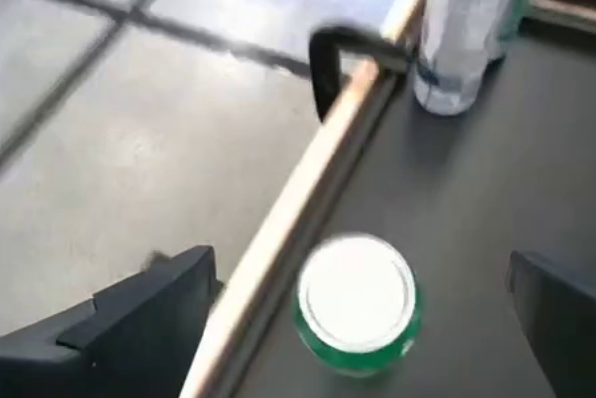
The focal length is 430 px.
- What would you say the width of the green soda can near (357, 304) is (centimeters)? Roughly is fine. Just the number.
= 6
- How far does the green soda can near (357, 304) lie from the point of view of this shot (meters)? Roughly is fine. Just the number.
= 0.20
